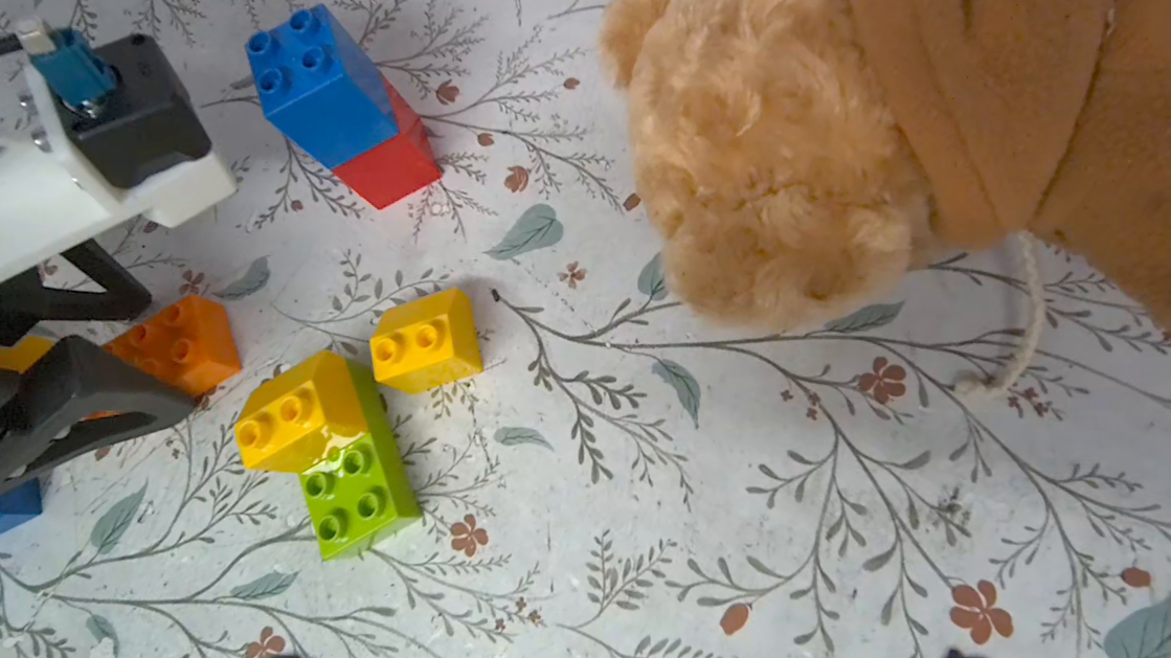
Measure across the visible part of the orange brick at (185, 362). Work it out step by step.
Actual size ≈ 3.6 cm
Opposite edges: (157, 315), (204, 393)
Size in pixels = √((204 - 157)² + (393 - 315)²) = 91 px
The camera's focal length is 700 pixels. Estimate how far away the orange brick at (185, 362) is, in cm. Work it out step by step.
Depth = focal length · actual size / size in pixels = 700 · 3.6 / 91 = 27.7 cm
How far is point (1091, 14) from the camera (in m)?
0.16
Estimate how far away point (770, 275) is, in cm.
18.8
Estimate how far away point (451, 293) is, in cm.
27.8
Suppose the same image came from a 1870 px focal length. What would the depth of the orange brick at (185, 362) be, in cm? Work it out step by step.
Depth = focal length · actual size / size in pixels = 1870 · 3.6 / 91 = 74.0 cm
